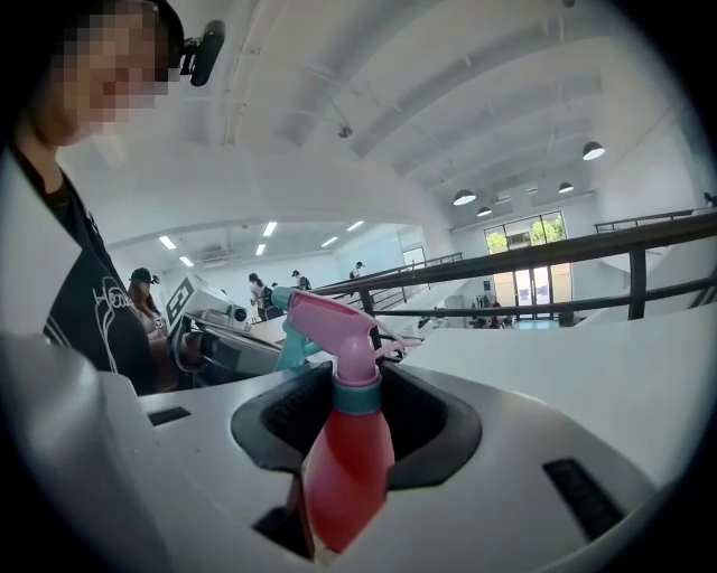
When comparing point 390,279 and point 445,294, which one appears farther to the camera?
point 445,294

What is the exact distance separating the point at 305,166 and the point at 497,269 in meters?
3.410

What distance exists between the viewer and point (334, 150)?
121.98 inches

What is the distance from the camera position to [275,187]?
7.862 ft

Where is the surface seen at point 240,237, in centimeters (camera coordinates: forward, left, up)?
(561.6, 458.8, 176.8)

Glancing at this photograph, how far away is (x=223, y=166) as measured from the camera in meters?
1.814

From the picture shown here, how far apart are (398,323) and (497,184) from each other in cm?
640.1

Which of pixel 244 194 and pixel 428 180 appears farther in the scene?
pixel 428 180

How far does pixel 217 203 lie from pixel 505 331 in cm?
319.3

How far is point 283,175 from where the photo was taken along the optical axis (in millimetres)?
2469

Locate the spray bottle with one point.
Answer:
(345,459)

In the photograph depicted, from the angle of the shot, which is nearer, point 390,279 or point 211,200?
point 390,279

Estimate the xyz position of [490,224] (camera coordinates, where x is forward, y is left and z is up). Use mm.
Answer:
(5886, -5513, 2505)

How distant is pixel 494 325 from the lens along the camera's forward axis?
611.1 cm

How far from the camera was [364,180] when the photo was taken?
144.34 inches

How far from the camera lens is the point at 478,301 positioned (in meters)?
6.920

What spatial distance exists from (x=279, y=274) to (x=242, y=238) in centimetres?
236.1

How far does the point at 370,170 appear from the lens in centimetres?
377.6
